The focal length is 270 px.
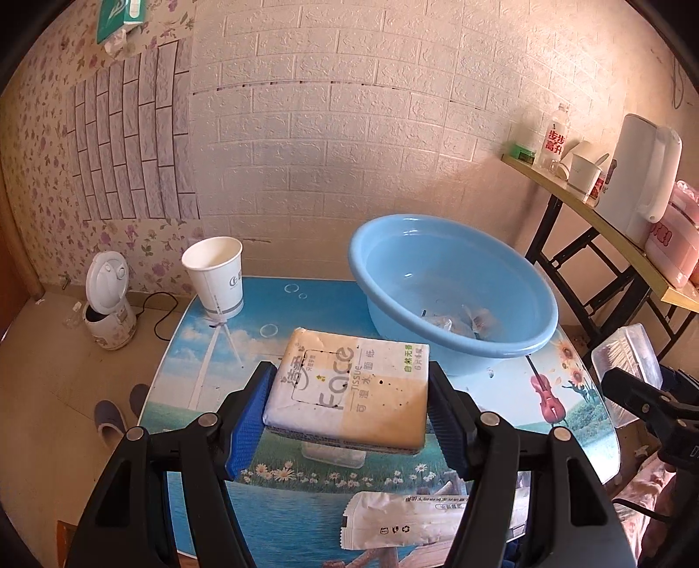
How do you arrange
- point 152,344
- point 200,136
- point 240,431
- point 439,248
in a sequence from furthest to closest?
point 152,344 → point 200,136 → point 439,248 → point 240,431

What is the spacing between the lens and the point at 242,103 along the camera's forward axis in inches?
20.66

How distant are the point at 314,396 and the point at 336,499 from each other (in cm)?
14.8

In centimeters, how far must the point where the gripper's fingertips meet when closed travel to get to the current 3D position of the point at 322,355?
2.6

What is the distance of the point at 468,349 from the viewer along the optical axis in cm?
18.9

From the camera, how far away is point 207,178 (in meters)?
0.660

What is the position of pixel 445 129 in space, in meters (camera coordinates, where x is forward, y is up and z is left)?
(0.576, 0.441, -0.255)

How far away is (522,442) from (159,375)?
0.322 metres

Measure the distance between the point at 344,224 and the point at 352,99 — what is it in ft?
1.203

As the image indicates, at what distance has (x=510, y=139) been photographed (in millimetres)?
567

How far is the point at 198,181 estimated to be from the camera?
0.664 meters

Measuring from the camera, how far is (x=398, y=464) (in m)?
0.201

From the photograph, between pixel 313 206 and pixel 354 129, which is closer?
pixel 354 129

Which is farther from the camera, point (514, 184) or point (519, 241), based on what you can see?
point (519, 241)

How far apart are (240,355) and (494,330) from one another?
0.319m

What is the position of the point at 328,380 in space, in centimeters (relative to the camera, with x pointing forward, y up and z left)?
(10.1, -3.3, 0.8)

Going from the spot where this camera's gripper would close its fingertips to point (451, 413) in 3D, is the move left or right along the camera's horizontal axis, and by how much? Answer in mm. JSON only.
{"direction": "right", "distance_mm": 35}

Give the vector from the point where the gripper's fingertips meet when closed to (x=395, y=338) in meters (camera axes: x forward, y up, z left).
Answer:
(0.140, -0.009, -0.048)

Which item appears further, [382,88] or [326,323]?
[382,88]

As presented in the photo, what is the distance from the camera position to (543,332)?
0.205 m

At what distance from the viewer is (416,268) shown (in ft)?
1.290

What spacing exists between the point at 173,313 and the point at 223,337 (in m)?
0.909

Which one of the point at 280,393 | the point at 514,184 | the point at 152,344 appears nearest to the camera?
the point at 280,393

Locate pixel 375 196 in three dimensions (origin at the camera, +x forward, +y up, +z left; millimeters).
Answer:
(718, 280, -75)

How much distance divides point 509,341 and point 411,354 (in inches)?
9.43

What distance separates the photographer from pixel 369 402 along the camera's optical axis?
9.6 cm

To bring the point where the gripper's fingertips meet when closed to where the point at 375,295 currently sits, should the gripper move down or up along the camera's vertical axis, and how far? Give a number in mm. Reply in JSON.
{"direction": "up", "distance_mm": 35}
